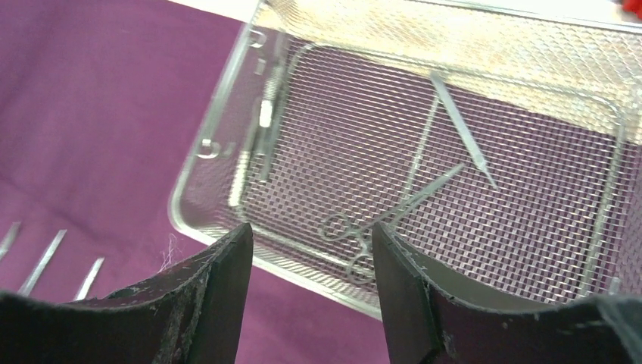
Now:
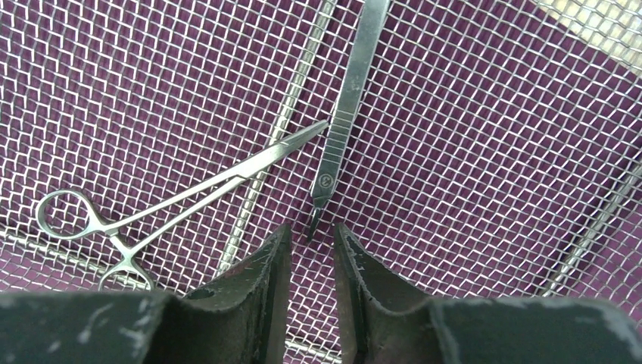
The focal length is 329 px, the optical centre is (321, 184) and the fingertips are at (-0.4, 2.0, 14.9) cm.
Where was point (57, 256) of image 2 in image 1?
[325, 257]
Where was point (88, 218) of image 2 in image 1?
[345, 228]
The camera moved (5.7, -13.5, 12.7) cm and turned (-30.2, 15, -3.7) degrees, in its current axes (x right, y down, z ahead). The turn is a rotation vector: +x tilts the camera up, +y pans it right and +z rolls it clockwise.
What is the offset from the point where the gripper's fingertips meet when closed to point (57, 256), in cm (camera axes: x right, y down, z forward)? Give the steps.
Same point in image 1: (325, 257)
Lens distortion: small
Corrected for the turn = (325, 257) rotated by (30.2, -15, 3.7) degrees = (235, 75)
Disparity in y = 75 − 256 = -181 px
Pixels from centre = 75 − 184 = -109 px
Depth = (focal length × move down − pixels from centre × move ahead) / disparity = (329 × (-13.5) − (-109) × 12.7) / (-181) = (-4441.5 − (-1384.3)) / (-181) = -3057.2 / (-181) = 16.9 cm
Right of the camera ≈ -13.8 cm
Down from the camera ≈ 3.8 cm
Offset = (right, down, depth) − fingertips = (-13.8, 3.8, 16.9) − (-0.4, 2.0, 14.9) = (-13.4, 1.8, 2.0) cm
Between the fingers? no
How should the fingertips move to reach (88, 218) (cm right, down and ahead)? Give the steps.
Same point in image 1: (345, 228)
Lens distortion: small
Corrected for the turn = (345, 228) rotated by (30.2, -15, 3.7) degrees = (257, 44)
Disparity in y = 44 − 218 = -174 px
Pixels from centre = 44 − 184 = -140 px
Depth = (focal length × move down − pixels from centre × move ahead) / disparity = (329 × (-13.5) − (-140) × 12.7) / (-174) = (-4441.5 − (-1778)) / (-174) = -2663.5 / (-174) = 15.3 cm
Right of the camera ≈ -11.0 cm
Down from the camera ≈ 1.6 cm
Offset = (right, down, depth) − fingertips = (-11.0, 1.6, 15.3) − (-0.4, 2.0, 14.9) = (-10.6, -0.4, 0.4) cm
Between the fingers? no
